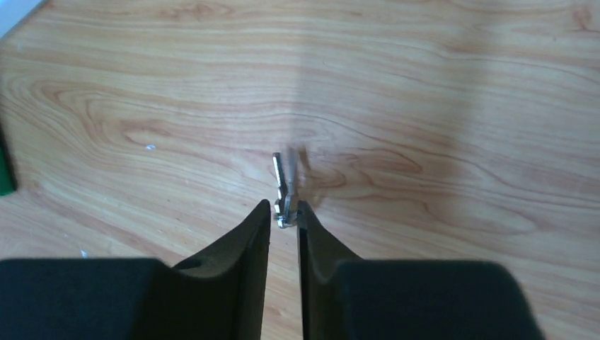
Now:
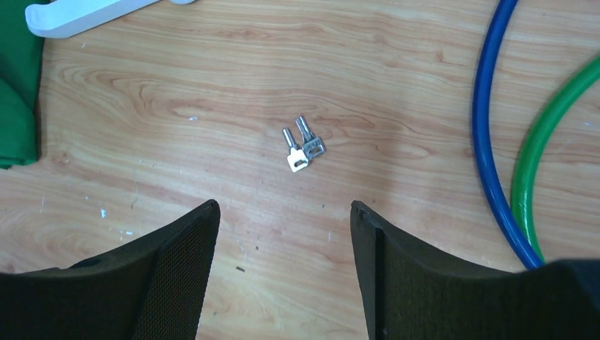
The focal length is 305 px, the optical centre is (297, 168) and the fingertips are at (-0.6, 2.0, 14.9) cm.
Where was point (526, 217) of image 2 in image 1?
out of view
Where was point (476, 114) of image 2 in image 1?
out of view
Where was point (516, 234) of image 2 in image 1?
out of view
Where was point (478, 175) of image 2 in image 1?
out of view
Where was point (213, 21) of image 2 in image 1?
out of view
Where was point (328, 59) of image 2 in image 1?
[332, 46]
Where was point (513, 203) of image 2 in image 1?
out of view
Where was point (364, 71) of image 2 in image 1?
[401, 63]
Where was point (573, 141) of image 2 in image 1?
out of view
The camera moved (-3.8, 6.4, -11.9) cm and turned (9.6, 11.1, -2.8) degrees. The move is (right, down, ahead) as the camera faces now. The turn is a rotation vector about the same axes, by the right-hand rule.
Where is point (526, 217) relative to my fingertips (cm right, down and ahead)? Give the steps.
Same point in image 1: out of view, so can't triangulate
Depth ≈ 23.3 cm
Right of the camera ≈ 17.7 cm
Down from the camera ≈ 3.8 cm
Offset = (right, down, depth) − fingertips = (17.7, 3.8, 23.3) − (-0.6, 2.0, 14.9) = (18.3, 1.8, 8.4) cm
Between the fingers? no
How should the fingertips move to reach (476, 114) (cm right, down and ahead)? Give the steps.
Same point in image 1: out of view, so can't triangulate
Depth ≈ 23.9 cm
Right of the camera ≈ 14.2 cm
Down from the camera ≈ -4.3 cm
Offset = (right, down, depth) − fingertips = (14.2, -4.3, 23.9) − (-0.6, 2.0, 14.9) = (14.8, -6.3, 9.0) cm
Between the fingers? no
